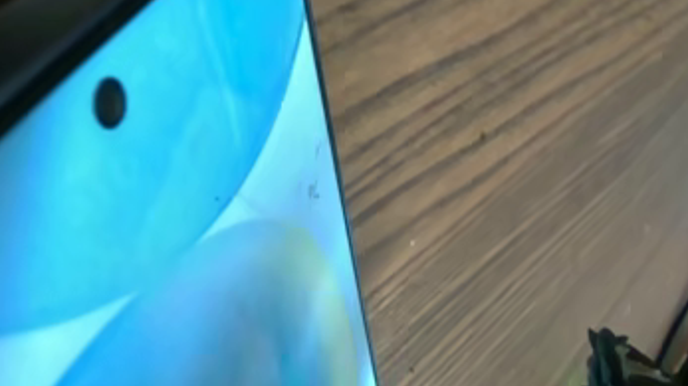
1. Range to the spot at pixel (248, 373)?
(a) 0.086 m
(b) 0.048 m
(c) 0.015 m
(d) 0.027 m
a
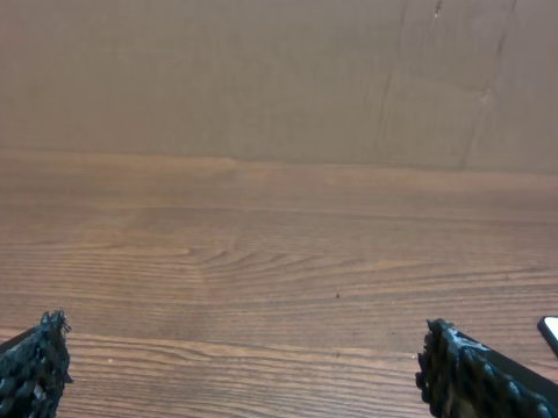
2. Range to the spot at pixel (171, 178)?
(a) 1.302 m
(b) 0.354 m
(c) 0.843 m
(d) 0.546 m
d
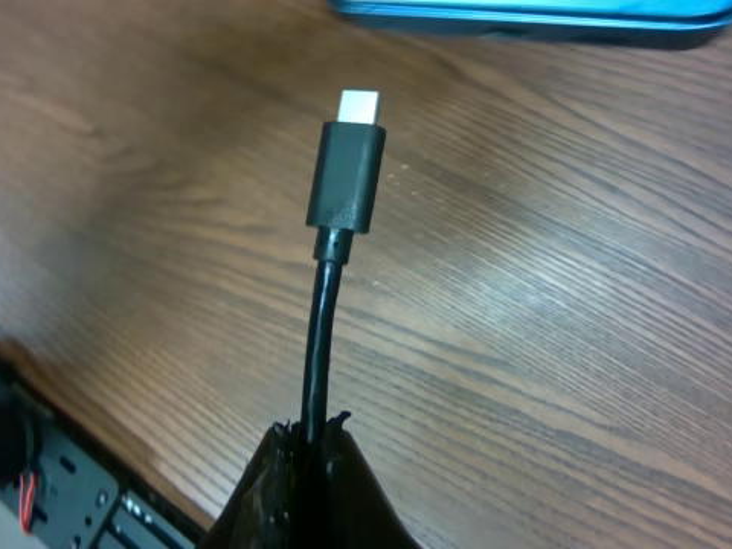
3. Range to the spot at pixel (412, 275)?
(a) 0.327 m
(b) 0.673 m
a
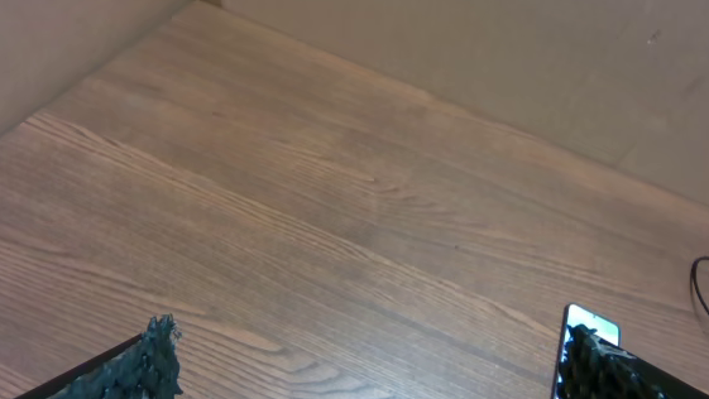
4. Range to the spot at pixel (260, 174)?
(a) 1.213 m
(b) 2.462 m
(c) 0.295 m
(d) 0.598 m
d
